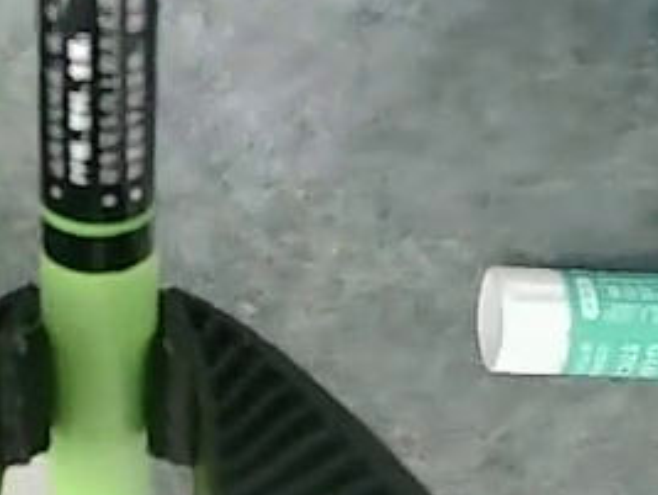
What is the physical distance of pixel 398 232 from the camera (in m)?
0.21

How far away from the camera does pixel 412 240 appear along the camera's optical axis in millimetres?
214

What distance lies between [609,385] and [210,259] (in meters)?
0.09

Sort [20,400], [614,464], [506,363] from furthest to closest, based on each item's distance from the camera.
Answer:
[614,464], [506,363], [20,400]

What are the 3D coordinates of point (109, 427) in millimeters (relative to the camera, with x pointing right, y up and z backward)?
(-24, -20, -124)

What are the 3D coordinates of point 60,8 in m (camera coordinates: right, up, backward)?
(-0.025, 0.022, -0.099)

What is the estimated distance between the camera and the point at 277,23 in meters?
0.19

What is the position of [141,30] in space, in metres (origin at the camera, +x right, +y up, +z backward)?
(-0.017, 0.020, -0.102)

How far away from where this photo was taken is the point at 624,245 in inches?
8.57

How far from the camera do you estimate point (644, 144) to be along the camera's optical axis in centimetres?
20.5

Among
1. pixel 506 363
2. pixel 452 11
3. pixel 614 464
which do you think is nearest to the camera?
pixel 452 11

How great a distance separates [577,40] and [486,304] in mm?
53

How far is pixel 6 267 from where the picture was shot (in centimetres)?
21.2

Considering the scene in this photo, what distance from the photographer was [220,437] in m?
0.11

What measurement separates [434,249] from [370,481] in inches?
4.61

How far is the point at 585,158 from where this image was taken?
20.6cm

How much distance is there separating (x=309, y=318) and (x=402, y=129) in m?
0.05

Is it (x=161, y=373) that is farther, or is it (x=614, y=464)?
(x=614, y=464)

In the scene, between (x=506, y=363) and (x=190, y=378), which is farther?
(x=506, y=363)

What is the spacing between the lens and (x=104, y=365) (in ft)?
0.39

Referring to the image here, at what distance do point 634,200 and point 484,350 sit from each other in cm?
3.9

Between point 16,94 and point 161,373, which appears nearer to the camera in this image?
point 161,373

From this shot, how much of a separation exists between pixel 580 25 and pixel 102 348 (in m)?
0.11
